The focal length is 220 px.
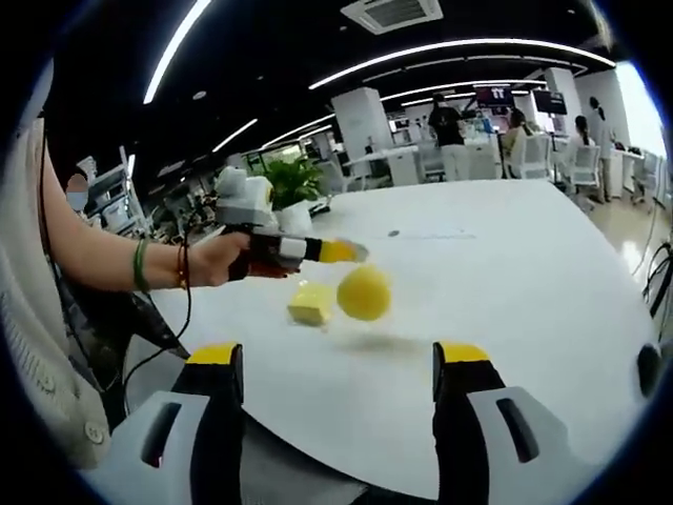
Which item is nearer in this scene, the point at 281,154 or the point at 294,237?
the point at 294,237

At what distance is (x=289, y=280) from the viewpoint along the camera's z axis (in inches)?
24.04

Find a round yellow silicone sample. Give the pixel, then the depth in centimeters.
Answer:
(364, 293), 28.2 centimeters

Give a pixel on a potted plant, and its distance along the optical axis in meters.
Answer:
[294, 179], 0.847 meters

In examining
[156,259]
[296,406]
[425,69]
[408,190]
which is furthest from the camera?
[425,69]

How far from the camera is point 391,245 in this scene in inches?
24.26

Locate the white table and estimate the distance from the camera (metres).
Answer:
(525, 273), 0.332 metres

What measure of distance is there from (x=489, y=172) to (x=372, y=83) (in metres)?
4.081

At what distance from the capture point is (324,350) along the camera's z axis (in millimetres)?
353

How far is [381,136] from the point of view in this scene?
182.46 inches

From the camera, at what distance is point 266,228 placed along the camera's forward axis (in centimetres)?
25.9

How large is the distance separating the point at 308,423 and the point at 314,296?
25.0cm

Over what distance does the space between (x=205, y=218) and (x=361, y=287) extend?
617.0 cm

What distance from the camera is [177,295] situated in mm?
762

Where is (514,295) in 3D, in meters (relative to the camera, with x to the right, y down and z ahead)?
(0.322, 0.085, 0.303)

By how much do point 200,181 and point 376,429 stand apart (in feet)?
21.093

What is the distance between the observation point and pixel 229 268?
269mm

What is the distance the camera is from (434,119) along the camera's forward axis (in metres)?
2.401

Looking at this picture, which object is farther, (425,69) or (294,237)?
(425,69)

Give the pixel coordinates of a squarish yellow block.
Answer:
(309, 303)

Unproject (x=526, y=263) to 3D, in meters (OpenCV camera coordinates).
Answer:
(0.408, 0.032, 0.352)
